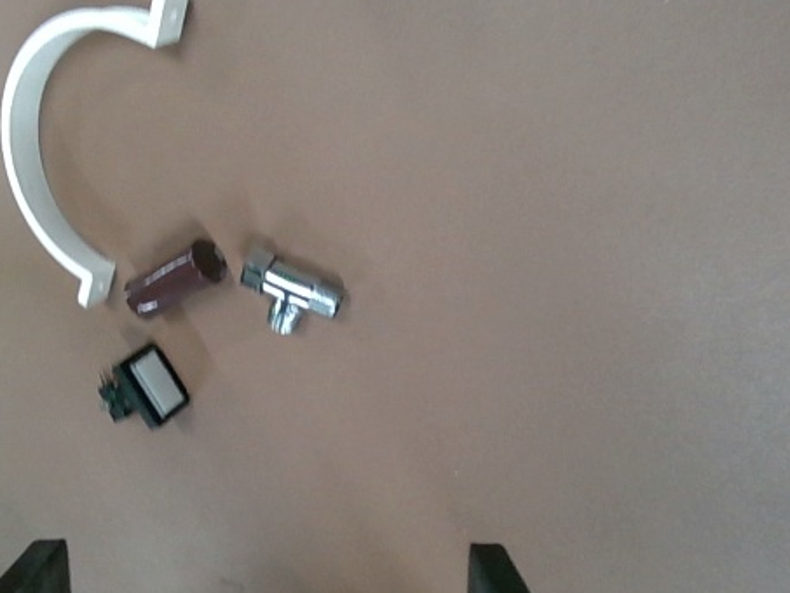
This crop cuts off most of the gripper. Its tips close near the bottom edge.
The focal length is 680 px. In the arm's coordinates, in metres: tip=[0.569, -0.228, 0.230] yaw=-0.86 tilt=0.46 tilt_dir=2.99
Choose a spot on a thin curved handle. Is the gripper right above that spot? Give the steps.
Thin curved handle: at (156, 28)
Going straight down, the gripper lands at: (441, 285)
Gap right in the picture ≈ -0.150 m
Gap up in the picture ≈ 0.133 m
Picture right, in the arm's axes = (cos(yaw), sin(yaw)) = (cos(-0.86), sin(-0.86)) = (0.652, -0.758)
Picture up, in the arm's axes = (-sin(yaw), cos(yaw)) = (0.758, 0.652)
Move = gap right * picture right + gap up * picture up = -0.150 * (0.652, -0.758) + 0.133 * (0.758, 0.652) = (0.003, 0.200) m
Target = tip + move = (0.569, -0.228) + (0.003, 0.200) = (0.572, -0.028) m
Distance to move = sqrt(0.003^2 + 0.200^2) = 0.200 m
Lined up (within 0.02 m)? 0.200 >= 0.02, so no
